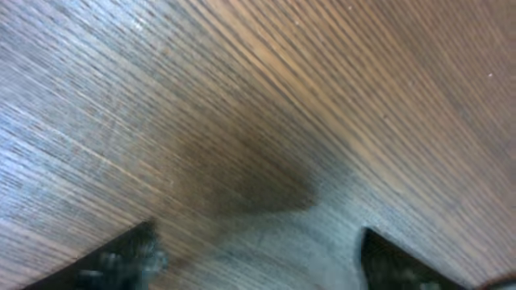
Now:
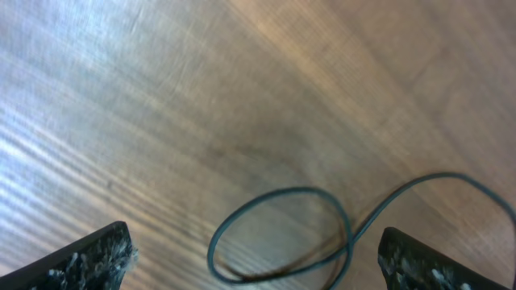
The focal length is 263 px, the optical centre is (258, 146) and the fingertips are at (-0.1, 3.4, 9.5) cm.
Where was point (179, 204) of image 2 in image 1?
out of view
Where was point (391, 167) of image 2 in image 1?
[457, 269]
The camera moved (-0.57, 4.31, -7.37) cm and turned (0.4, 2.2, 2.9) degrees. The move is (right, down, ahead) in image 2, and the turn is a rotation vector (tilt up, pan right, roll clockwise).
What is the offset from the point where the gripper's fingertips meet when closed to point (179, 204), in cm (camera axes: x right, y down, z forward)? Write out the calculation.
In image 1: out of view, so can't triangulate
Depth ≈ 17.4 cm
Right of the camera = (x - centre x) × depth / focal length = (179 - 258) × 17.4 / 263 = -5.2 cm
Down from the camera = (y - centre y) × depth / focal length = (204 - 146) × 17.4 / 263 = 3.8 cm
From the fingertips = (right, down, depth) - fingertips = (-5.2, 3.8, 17.4) - (-0.1, 3.4, 9.5) = (-5.1, 0.4, 7.9) cm
Would the fingertips close on that exact spot? no
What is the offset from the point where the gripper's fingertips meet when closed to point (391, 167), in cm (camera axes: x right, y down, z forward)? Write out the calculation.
In image 1: (457, 269)
Lens distortion: small
Without the rotation = (457, 269) rotated by (-0.4, -2.2, -2.9) degrees = (448, 258)
Disparity in y = 258 - 167 = 91 px
Pixels from centre = 258 - 146 = 112 px
Depth = (focal length × move down - pixels from centre × move ahead) / disparity = (263 × 4.31 - 112 × (-7.37)) / 91 = (1133.53 - (-825.44)) / 91 = 1958.97 / 91 = 21.5 cm
Right of the camera = (x - centre x) × depth / focal length = (391 - 258) × 21.5 / 263 = 10.9 cm
Down from the camera = (y - centre y) × depth / focal length = (167 - 146) × 21.5 / 263 = 1.7 cm
From the fingertips = (right, down, depth) - fingertips = (10.9, 1.7, 21.5) - (-0.1, 3.4, 9.5) = (11.0, -1.7, 12.0) cm
Would the fingertips close on that exact spot? no
